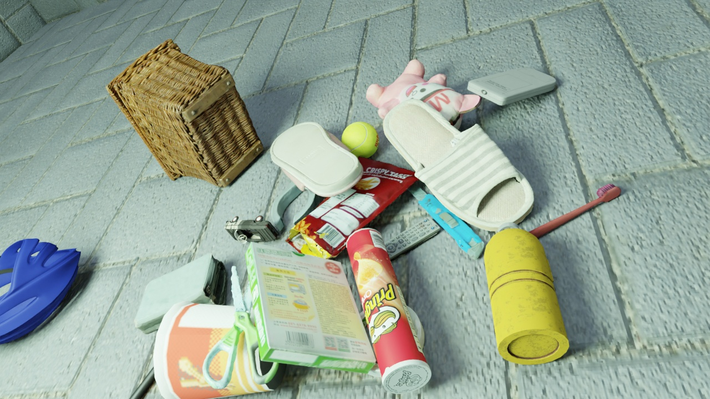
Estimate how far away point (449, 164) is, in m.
0.703
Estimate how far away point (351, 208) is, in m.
0.743
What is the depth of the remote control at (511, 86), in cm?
83.3
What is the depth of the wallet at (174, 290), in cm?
77.1
